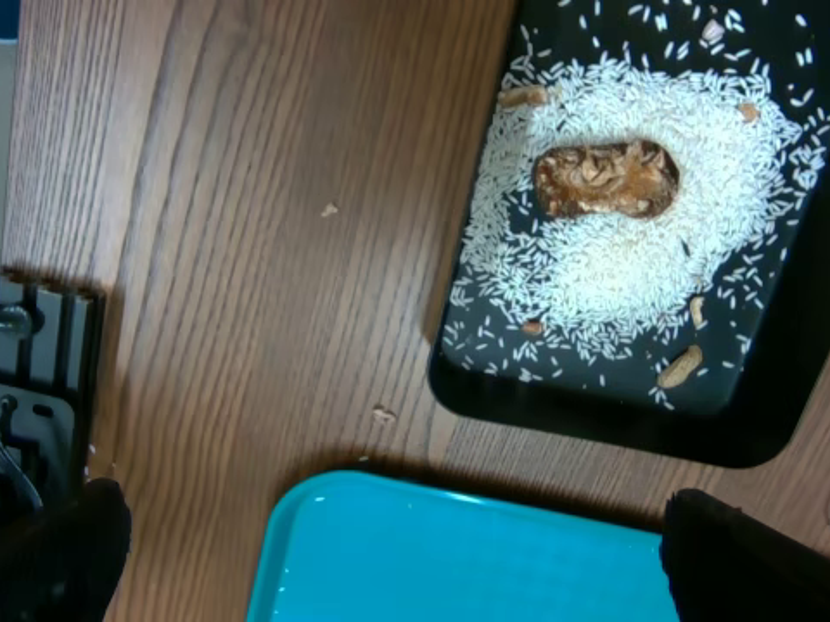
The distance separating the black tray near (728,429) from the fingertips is 28.1 cm.
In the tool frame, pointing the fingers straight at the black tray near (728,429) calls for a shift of 18.2 cm right and 12.0 cm down.
